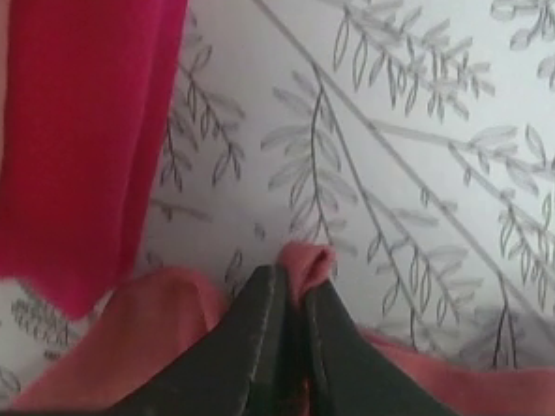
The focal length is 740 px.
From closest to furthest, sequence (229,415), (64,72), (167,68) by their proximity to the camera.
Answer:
(229,415) < (64,72) < (167,68)

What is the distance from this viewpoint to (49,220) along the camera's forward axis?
4.85 inches

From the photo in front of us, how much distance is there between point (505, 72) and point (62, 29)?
3.22 inches

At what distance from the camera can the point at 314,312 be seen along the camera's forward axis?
12.0 centimetres

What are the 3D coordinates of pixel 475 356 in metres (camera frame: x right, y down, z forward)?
(0.042, 0.032, 0.155)

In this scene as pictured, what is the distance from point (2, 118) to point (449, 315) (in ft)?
0.31

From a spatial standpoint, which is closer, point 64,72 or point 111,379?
point 64,72

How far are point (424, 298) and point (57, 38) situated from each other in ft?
0.29

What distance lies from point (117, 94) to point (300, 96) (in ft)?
0.13

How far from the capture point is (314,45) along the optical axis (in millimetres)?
141

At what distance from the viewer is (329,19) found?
13.9cm

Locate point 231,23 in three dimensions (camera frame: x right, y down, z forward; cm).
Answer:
(-0.9, -3.5, 14.0)

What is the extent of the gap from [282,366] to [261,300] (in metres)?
0.01

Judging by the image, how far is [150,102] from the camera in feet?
0.45

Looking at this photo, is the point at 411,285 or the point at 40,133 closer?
the point at 40,133

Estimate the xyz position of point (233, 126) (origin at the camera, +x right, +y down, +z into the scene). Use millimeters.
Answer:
(-9, -16, 145)

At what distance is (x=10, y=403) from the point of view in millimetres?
161

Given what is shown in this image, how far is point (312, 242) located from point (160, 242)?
0.102ft

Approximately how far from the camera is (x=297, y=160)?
0.480 feet

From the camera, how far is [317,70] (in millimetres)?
142

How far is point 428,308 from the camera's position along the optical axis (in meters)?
0.15

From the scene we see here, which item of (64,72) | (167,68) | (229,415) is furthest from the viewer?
(167,68)

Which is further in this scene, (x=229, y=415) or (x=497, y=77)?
(x=497, y=77)
